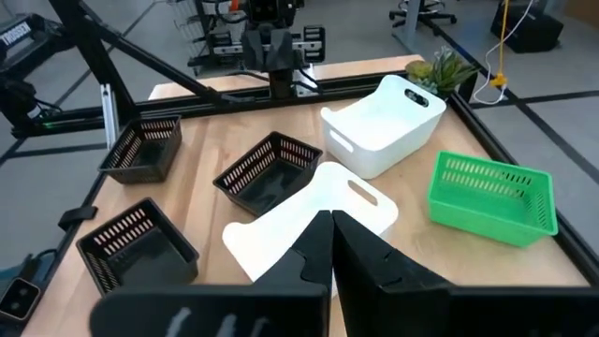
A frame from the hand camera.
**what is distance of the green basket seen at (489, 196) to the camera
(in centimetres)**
46.7 cm

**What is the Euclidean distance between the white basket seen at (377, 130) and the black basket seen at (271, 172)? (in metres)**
0.222 m

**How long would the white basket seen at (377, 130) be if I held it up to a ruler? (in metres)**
0.211 m

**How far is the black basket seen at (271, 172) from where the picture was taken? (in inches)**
21.6 in

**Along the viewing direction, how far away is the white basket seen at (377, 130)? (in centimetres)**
59.0 cm

